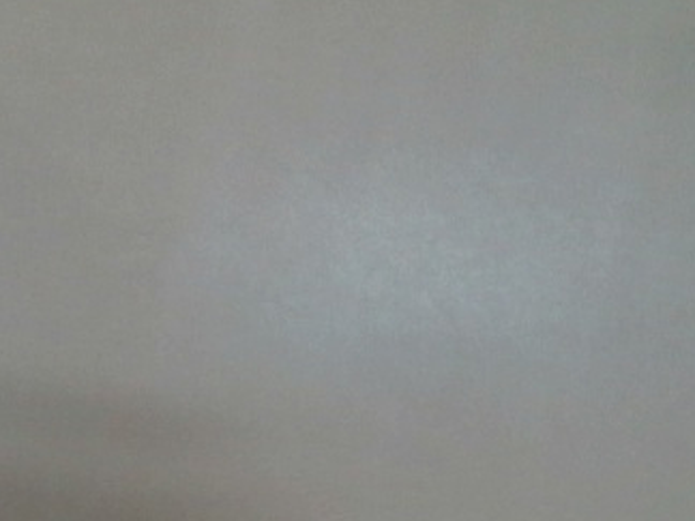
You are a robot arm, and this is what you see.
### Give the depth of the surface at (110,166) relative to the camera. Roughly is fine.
64 cm.

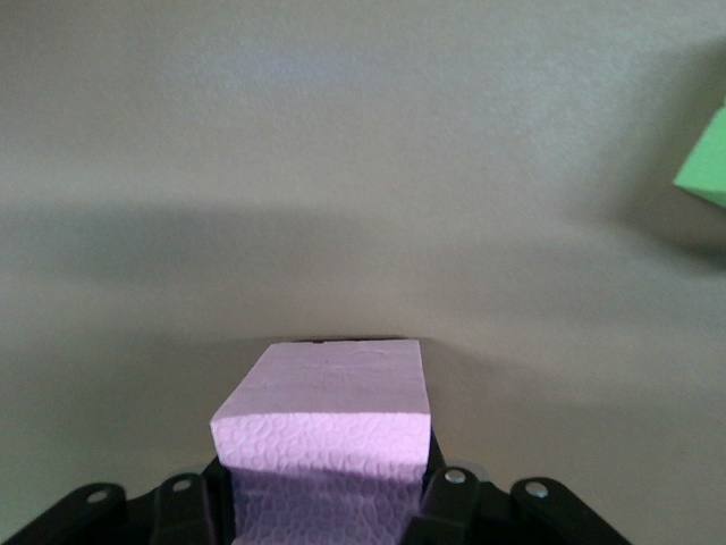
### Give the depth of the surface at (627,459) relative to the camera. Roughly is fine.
19 cm.

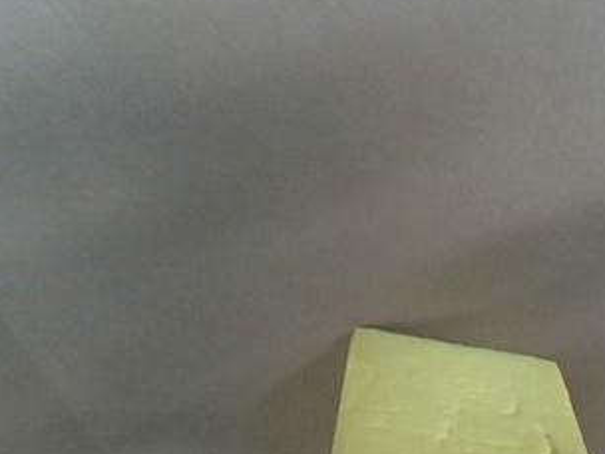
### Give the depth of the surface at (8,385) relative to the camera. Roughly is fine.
24 cm.

